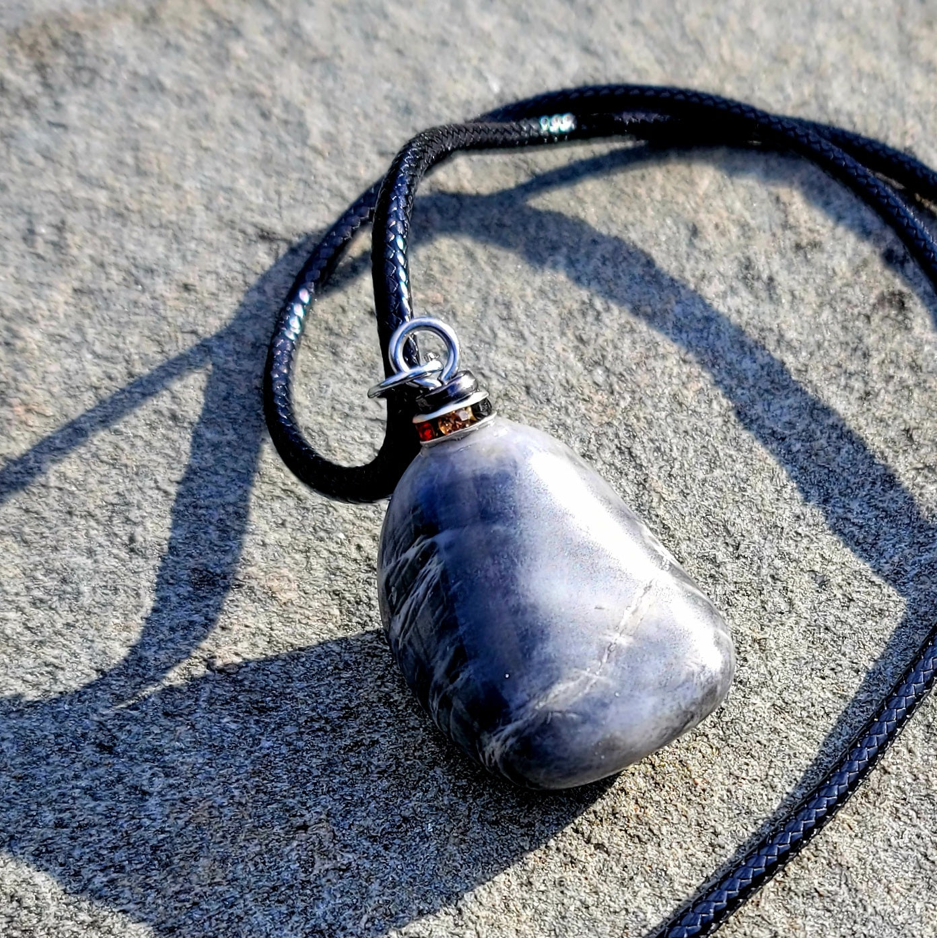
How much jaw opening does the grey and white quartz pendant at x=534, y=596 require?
0.9 in.
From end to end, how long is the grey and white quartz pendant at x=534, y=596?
1.5 in.
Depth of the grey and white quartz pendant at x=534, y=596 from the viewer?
4.7 in.
